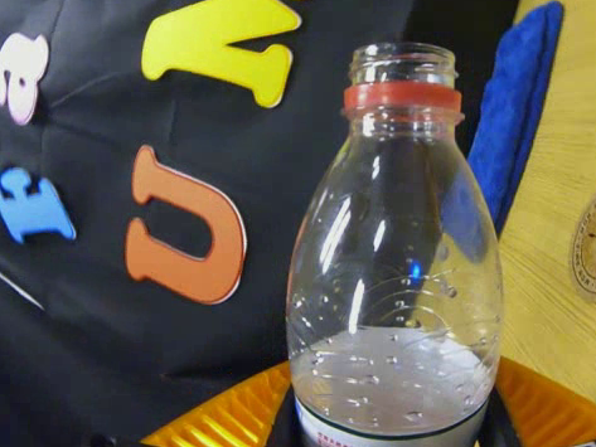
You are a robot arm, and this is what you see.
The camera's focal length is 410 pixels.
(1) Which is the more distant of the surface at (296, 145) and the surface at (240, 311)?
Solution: the surface at (240, 311)
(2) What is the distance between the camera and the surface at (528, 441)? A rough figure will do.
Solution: 73 millimetres
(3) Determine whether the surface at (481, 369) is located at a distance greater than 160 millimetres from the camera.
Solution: nope
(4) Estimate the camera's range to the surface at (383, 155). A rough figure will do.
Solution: 90 millimetres
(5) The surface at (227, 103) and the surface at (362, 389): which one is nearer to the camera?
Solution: the surface at (362, 389)
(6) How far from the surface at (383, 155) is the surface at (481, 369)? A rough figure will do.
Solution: 68 millimetres
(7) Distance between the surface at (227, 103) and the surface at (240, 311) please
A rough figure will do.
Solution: 408 millimetres
